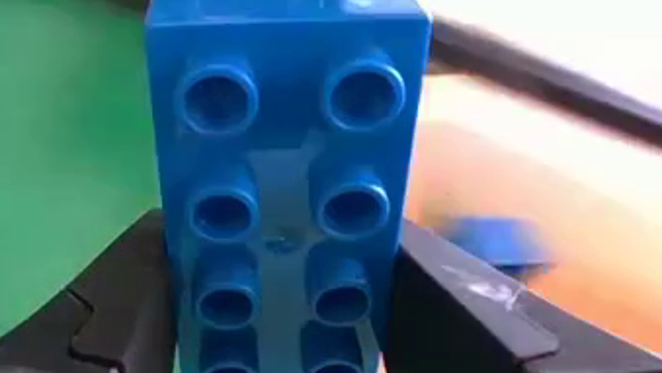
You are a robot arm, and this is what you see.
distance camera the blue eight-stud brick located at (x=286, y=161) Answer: 78 millimeters
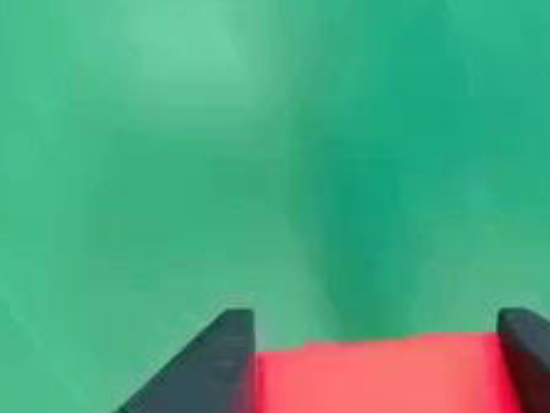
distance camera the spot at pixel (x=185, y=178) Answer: 174 millimeters
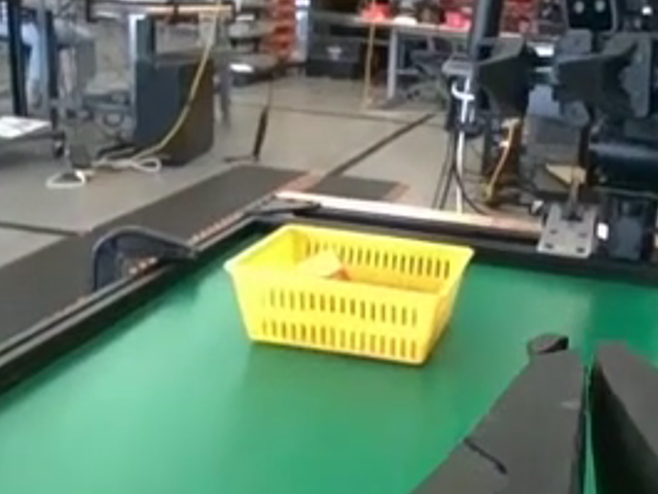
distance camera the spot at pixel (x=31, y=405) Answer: 537 millimeters
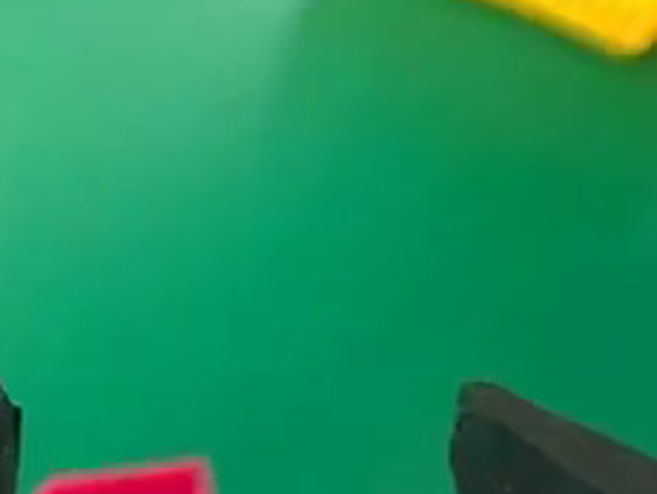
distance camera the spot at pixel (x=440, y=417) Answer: 229 millimeters
